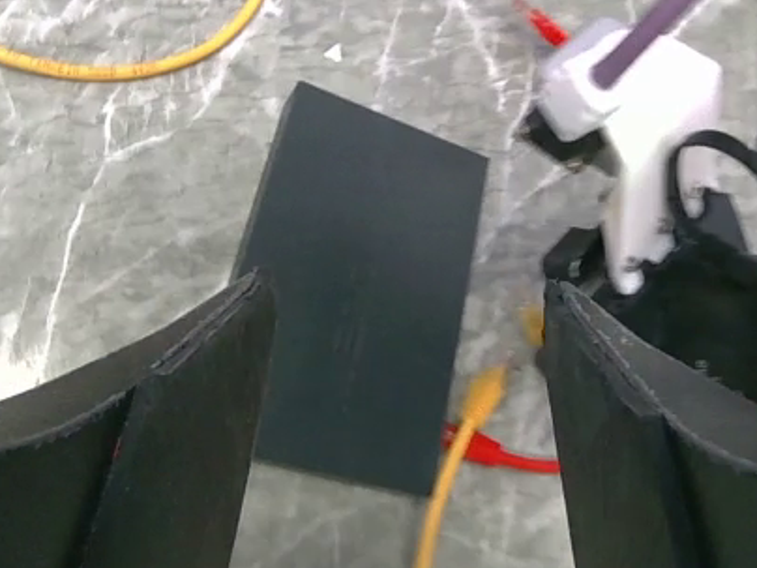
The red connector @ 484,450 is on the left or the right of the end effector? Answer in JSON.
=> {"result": "right"}
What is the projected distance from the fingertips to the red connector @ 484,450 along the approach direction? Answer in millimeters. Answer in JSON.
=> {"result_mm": 41}
